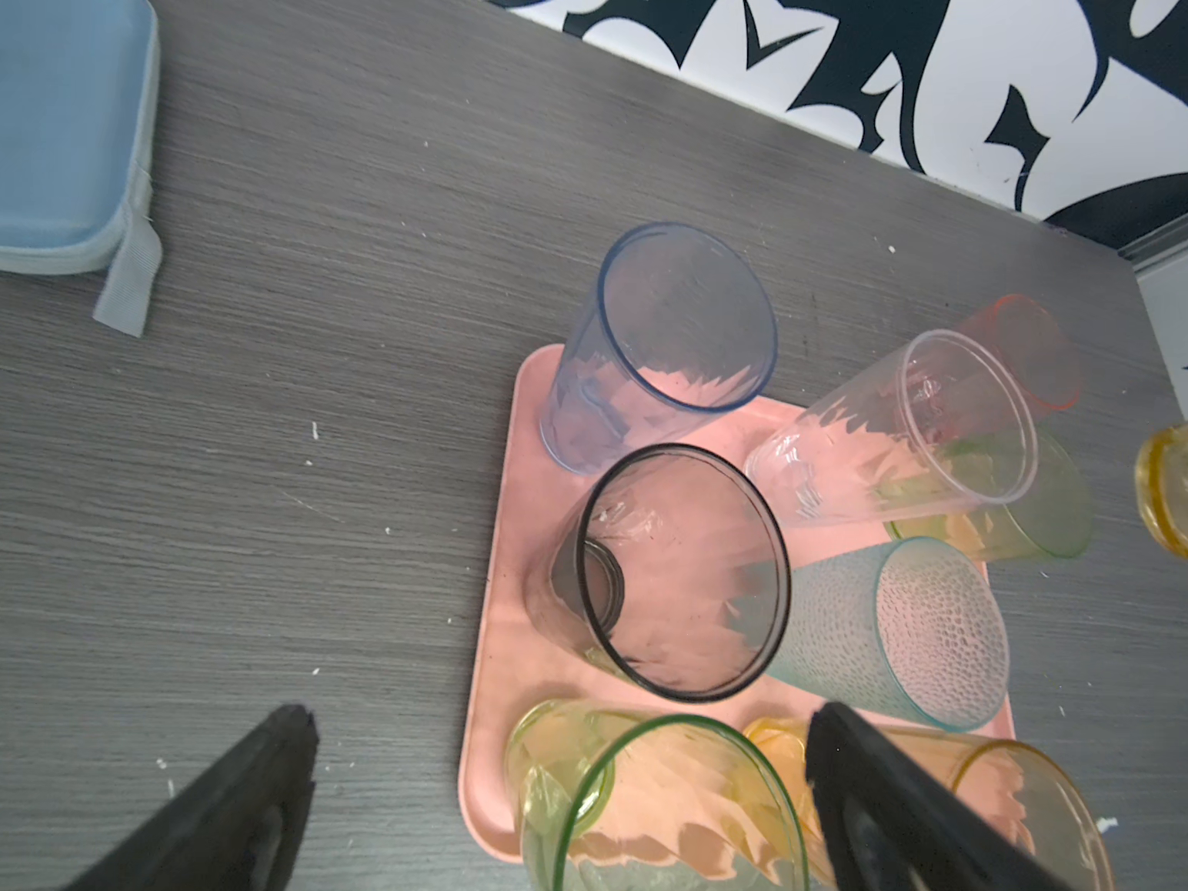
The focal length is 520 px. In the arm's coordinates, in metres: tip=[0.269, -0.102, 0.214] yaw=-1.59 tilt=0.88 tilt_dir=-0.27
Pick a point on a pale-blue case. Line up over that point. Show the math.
Pale-blue case: pixel (40, 136)
Going straight down, the gripper lands at: (442, 686)
Error right in the image: about -0.220 m
Error up in the image: about 0.240 m
Image right, in the arm's axes = (cos(yaw), sin(yaw)) = (cos(-1.59), sin(-1.59)) = (-0.019, -1.000)
Image up, in the arm's axes = (-sin(yaw), cos(yaw)) = (1.000, -0.019)
Move = error right * image right + error up * image up = -0.220 * (-0.019, -1.000) + 0.240 * (1.000, -0.019) = (0.244, 0.215) m
Goal = tip + move = (0.269, -0.102) + (0.244, 0.215) = (0.513, 0.113) m
Length of the move = sqrt(0.244^2 + 0.215^2) = 0.325 m
Lined up before the move (within 0.02 m)? 0.325 >= 0.02, so no
